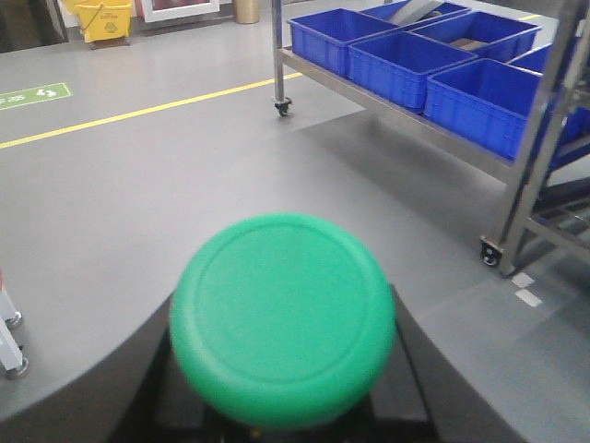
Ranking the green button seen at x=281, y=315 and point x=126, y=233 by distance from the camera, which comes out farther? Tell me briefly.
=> Point x=126, y=233, by depth.
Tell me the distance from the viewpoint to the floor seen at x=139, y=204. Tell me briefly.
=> Its depth is about 6.2 ft.
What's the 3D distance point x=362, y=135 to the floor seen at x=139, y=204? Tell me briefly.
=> That's roughly 3.8 ft.
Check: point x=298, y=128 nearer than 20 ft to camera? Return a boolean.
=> True
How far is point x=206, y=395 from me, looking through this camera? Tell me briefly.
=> The depth is 0.2 ft.
